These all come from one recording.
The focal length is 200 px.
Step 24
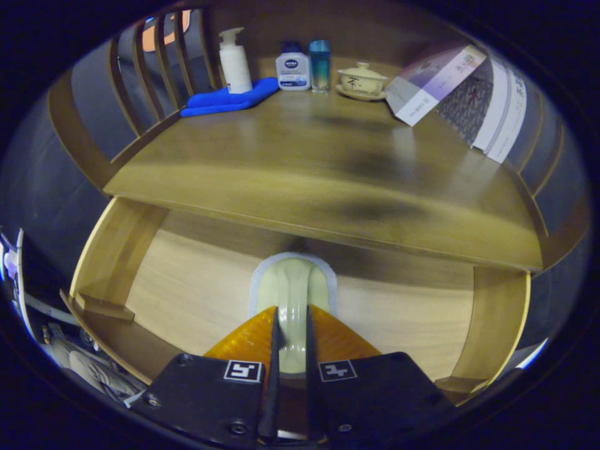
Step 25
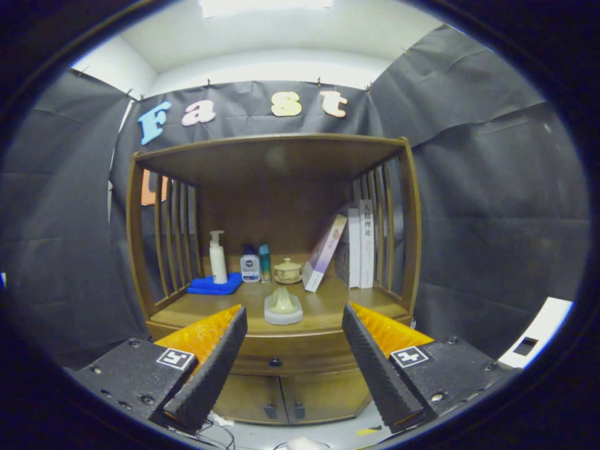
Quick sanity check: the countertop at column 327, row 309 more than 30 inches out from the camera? No
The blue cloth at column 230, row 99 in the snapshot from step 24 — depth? 9.3 inches
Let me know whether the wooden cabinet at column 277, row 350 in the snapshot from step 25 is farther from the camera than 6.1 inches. Yes
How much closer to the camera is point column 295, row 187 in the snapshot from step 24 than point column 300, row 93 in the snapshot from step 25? 34.3 inches
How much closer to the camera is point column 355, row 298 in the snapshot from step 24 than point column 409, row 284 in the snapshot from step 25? 5.3 inches
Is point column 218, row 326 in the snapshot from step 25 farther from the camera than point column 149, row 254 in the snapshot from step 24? No
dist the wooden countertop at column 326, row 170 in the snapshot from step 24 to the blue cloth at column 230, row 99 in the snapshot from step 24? 9.1 inches
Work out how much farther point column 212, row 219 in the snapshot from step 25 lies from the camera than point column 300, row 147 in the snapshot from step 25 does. 10.3 inches
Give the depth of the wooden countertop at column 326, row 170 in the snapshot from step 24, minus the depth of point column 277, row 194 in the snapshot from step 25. -19.0 inches
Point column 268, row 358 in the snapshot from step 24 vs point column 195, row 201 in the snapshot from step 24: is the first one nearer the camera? Yes
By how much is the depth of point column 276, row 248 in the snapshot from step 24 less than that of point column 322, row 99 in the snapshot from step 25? 31.5 inches
